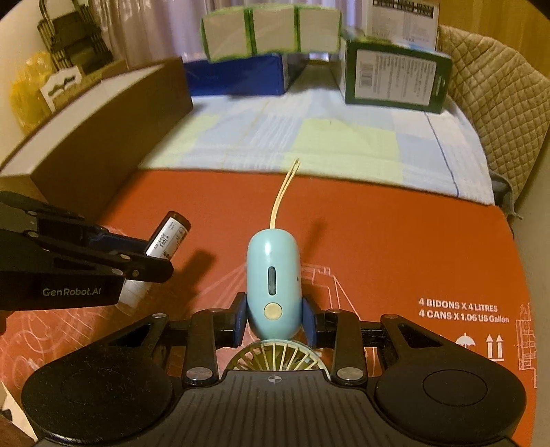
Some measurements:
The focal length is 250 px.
Range to the surface at (x=123, y=49)?
Options: 1238 mm | 2360 mm
1238 mm
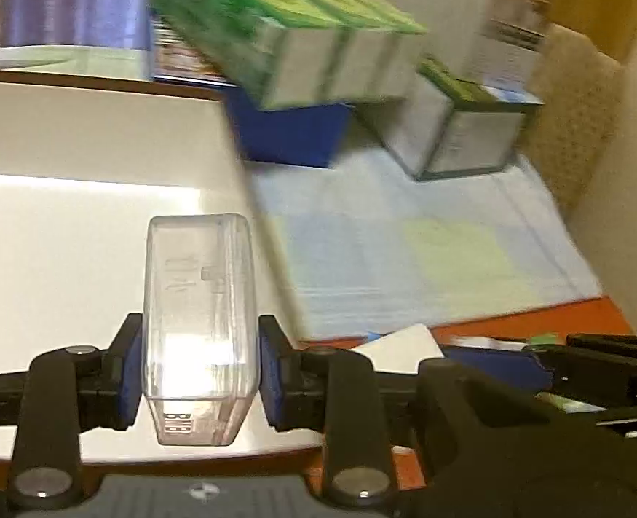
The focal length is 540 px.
Range to the surface at (x=297, y=493)?
Options: 64 mm | 43 mm
64 mm
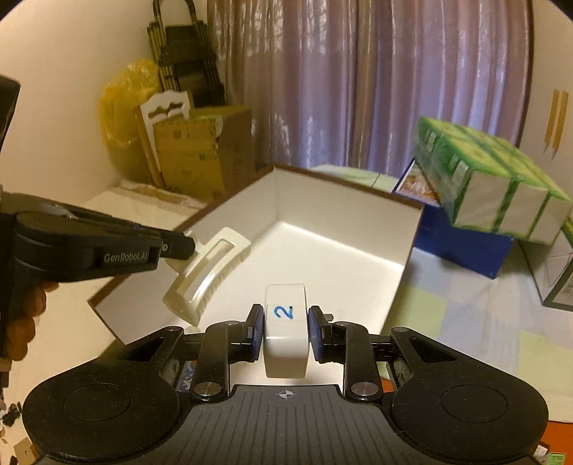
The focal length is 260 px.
Range to the surface at (x=221, y=269)?
Options: 776 mm | 319 mm | 498 mm | 205 mm
205 mm
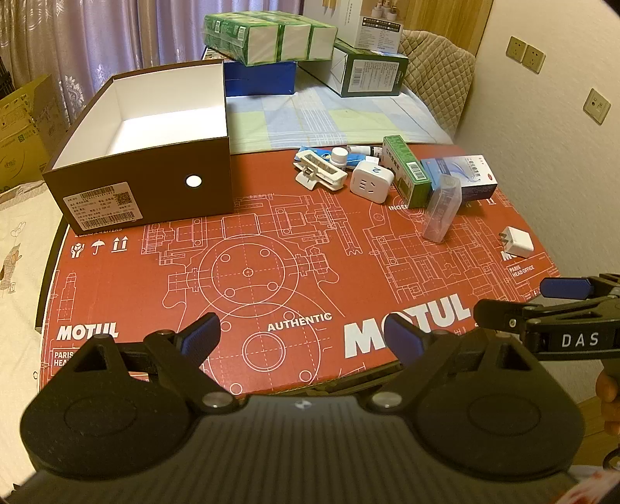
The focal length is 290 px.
Range to the surface at (x=147, y=139)?
Options: 250 mm | 471 mm
471 mm
